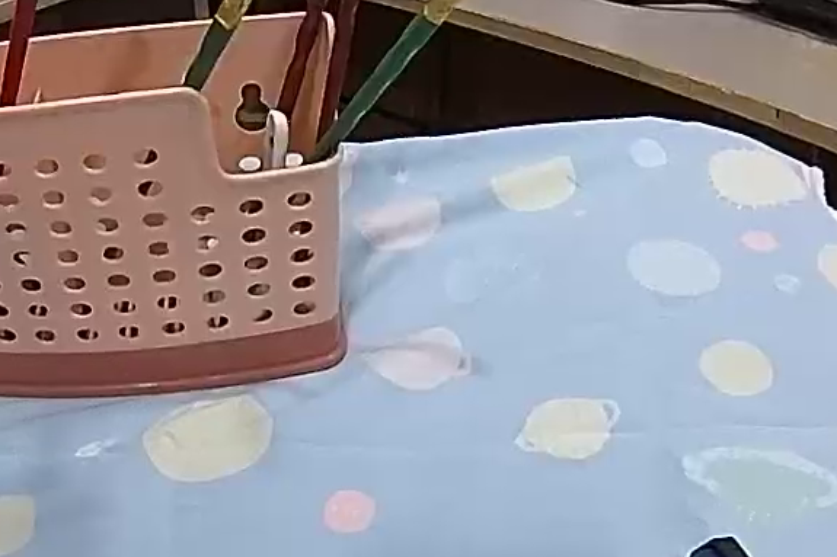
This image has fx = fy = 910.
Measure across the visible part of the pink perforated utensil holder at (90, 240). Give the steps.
Physical span ≈ 16.0 cm
Edges: (92, 33), (129, 393)
Span in the image = √((129 − 92)² + (393 − 33)²) = 362 px
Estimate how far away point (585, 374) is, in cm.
38.4
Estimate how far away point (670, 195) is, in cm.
48.3
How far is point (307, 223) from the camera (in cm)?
36.8
